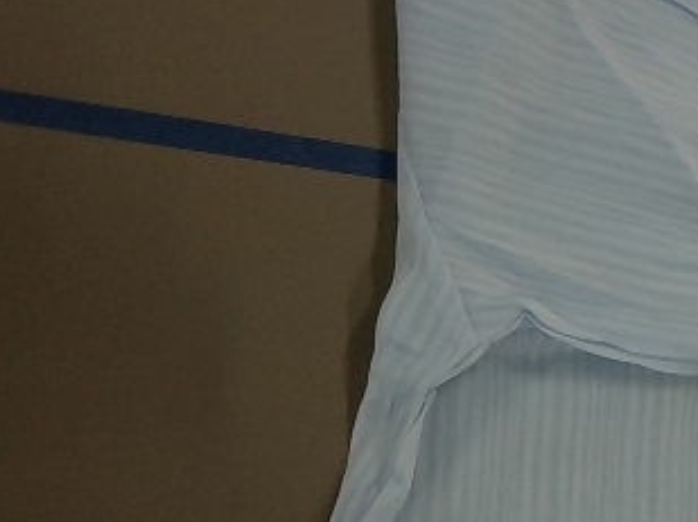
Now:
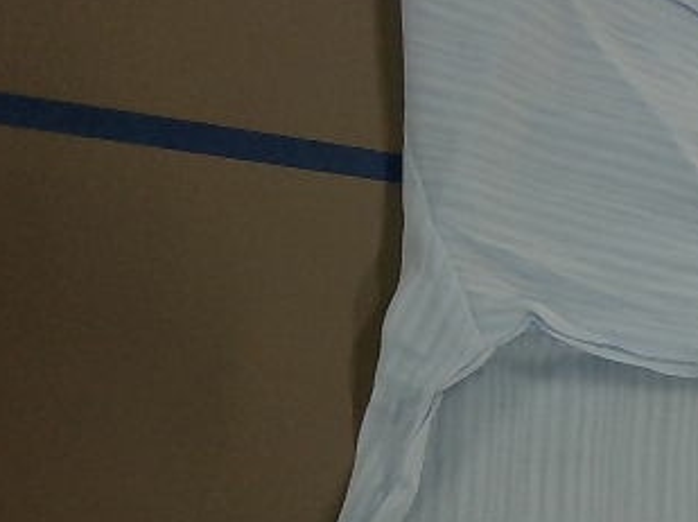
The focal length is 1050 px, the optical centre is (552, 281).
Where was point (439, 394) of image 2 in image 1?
[432, 390]
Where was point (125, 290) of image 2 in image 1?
[120, 286]
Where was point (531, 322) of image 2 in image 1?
[525, 318]
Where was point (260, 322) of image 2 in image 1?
[255, 318]
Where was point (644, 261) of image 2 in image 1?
[638, 258]
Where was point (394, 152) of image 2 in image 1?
[389, 150]
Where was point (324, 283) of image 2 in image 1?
[318, 280]
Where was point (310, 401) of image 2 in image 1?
[305, 397]
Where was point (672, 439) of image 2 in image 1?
[664, 436]
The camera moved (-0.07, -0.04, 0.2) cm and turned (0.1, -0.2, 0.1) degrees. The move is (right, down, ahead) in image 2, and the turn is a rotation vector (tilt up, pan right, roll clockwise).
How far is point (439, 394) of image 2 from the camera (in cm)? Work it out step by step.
Match in image 1: (432, 390)
Lens distortion: small
Without the rotation = (432, 390) rotated by (-0.1, 0.2, -0.1) degrees = (436, 392)
Parallax in x = 436 - 439 = -3 px, too small to triangulate
Depth ~ 31.0 cm
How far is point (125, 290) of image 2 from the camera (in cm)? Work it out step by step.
Match in image 1: (120, 286)
Lens distortion: small
Without the rotation = (120, 286) rotated by (-0.1, 0.2, -0.1) degrees = (124, 289)
Parallax in x = 124 - 125 = -1 px, too small to triangulate
Depth ~ 30.1 cm
